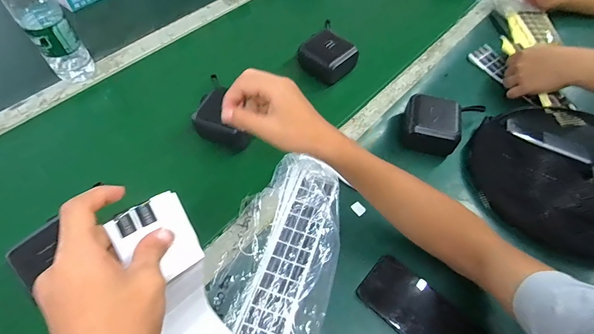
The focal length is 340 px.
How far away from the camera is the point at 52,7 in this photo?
544 mm

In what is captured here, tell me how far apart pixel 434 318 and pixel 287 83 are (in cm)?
34.4

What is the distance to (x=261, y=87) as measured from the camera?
1.230 ft

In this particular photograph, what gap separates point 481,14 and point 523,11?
0.090 m

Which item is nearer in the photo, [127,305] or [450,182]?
[127,305]

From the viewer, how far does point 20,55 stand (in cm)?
85.9

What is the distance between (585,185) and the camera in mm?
471

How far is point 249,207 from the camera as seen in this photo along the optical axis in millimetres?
480

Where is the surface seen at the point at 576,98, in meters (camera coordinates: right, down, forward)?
(0.508, -0.124, 0.589)

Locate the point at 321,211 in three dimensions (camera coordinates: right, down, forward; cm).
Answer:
(3.6, 6.4, 48.5)

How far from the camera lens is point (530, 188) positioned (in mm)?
477

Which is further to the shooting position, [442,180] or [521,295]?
[442,180]

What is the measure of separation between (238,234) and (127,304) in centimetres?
24.3

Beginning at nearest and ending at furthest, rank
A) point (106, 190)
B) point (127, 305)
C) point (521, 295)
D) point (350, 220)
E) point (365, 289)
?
point (127, 305), point (106, 190), point (521, 295), point (365, 289), point (350, 220)

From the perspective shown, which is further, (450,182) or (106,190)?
(450,182)

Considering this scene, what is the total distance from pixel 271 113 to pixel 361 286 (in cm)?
25.3

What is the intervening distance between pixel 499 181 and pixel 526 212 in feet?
0.186

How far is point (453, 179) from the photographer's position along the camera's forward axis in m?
0.554

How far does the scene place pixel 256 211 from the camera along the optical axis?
1.584ft

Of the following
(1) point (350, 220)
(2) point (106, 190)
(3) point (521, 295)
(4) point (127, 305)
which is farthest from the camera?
(1) point (350, 220)

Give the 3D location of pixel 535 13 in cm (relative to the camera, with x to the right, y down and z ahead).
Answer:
(55.1, -35.3, 75.3)

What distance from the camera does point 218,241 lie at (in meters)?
0.472

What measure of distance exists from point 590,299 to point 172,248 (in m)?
0.359
